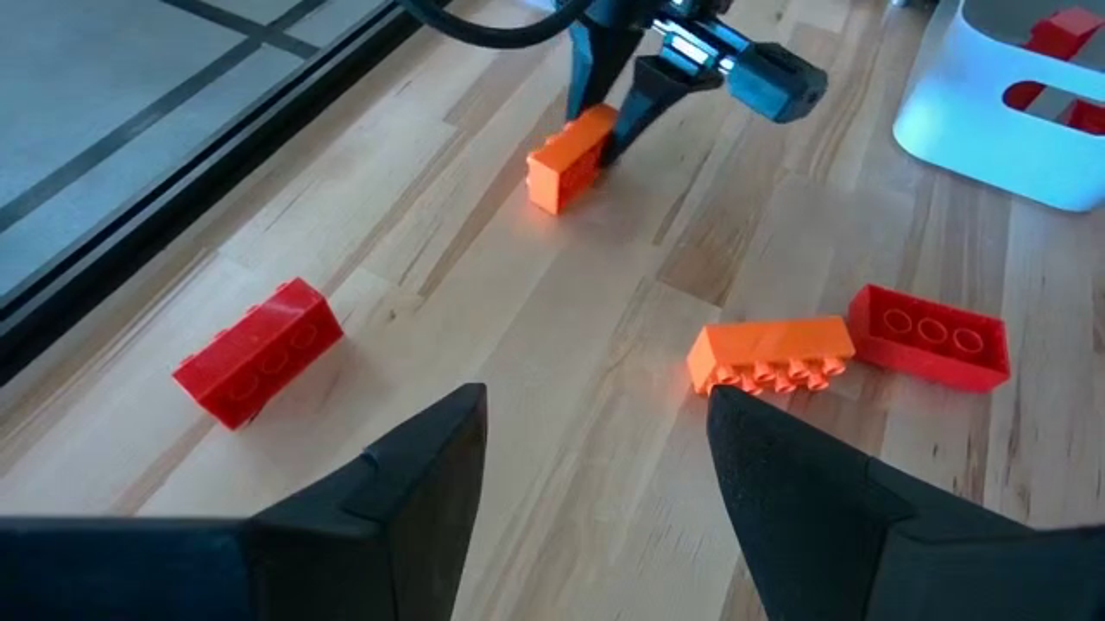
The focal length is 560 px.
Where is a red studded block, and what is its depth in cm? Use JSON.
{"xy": [232, 376], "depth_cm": 22.4}
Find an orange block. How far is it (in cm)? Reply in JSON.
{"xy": [781, 356], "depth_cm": 23.7}
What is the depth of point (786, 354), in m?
0.238
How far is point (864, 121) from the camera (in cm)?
37.1
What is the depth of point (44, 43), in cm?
171.3
